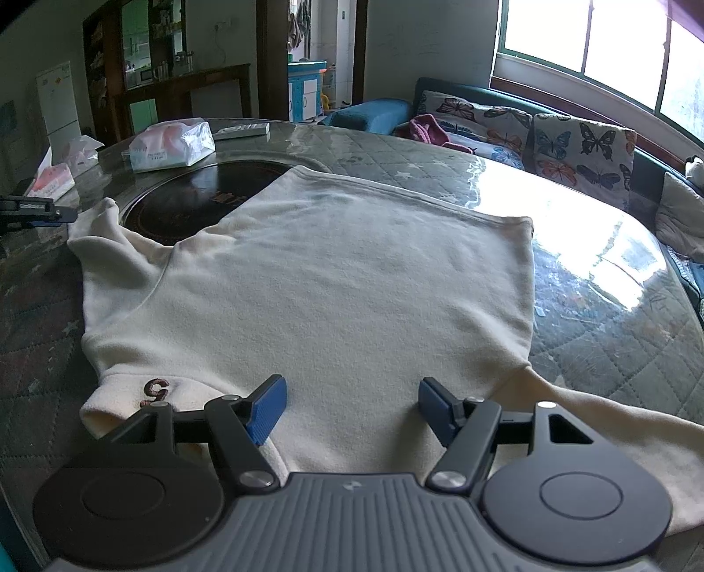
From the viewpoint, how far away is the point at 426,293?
8.68 inches

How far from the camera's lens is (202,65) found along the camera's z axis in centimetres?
196.2

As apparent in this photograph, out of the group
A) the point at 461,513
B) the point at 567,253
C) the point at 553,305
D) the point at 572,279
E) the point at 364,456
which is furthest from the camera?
the point at 567,253

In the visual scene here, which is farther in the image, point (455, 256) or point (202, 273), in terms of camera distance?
point (455, 256)

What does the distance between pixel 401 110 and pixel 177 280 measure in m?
1.615

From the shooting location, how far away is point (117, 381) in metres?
0.138

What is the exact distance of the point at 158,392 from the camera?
0.468 feet

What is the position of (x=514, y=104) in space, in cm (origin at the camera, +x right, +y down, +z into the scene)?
(88.1, -109.6, 137.2)

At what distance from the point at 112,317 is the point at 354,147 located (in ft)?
1.375

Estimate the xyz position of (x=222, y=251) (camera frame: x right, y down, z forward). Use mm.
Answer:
(-106, -45, 252)

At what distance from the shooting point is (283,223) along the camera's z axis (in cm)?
28.4

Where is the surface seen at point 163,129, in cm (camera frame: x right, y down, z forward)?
(-28.5, -26.8, 38.1)

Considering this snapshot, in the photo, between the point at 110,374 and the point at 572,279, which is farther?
the point at 572,279

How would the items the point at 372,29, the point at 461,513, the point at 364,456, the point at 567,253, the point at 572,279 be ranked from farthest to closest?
the point at 372,29
the point at 567,253
the point at 572,279
the point at 364,456
the point at 461,513

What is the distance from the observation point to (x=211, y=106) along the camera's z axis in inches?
86.05

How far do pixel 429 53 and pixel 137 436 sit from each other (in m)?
2.110

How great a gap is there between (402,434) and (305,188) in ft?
0.927

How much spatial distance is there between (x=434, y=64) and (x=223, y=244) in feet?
6.315

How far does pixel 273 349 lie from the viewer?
18.0 centimetres

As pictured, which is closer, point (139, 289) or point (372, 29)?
point (139, 289)

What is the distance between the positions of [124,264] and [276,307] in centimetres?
14.7

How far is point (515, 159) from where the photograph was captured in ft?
4.483

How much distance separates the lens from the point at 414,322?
200 mm
